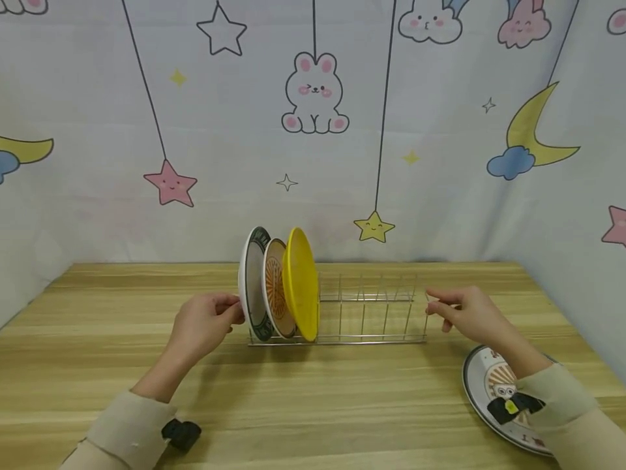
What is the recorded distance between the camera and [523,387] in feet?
1.144

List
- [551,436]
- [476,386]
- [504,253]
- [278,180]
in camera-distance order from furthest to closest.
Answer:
1. [504,253]
2. [278,180]
3. [476,386]
4. [551,436]

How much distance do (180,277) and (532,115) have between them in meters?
0.759

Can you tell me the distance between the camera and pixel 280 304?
531mm

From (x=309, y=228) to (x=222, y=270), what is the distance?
0.680 feet

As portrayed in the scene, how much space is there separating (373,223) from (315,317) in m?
0.264

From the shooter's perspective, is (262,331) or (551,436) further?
(262,331)

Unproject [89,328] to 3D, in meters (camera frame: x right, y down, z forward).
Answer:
(-0.382, 0.180, 0.598)

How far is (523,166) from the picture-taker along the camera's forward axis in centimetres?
59.6

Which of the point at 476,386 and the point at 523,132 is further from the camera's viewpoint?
the point at 523,132

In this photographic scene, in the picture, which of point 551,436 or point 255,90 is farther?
point 255,90

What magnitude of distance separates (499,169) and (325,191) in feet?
1.132

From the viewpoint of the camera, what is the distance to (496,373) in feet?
1.543

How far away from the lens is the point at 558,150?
0.569 meters

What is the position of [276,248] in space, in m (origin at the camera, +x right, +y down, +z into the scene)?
(-0.060, 0.025, 0.543)

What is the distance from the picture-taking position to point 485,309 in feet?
1.348

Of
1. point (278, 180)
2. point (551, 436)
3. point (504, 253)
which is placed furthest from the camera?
point (504, 253)

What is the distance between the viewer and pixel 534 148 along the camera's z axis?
0.582m

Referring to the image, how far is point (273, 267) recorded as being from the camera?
0.533 m

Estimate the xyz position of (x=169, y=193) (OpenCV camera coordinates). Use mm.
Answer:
(-272, -89, 645)

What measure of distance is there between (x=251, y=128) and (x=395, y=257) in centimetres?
42.9

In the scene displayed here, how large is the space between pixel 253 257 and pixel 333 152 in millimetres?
259

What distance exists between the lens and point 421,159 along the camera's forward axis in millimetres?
586
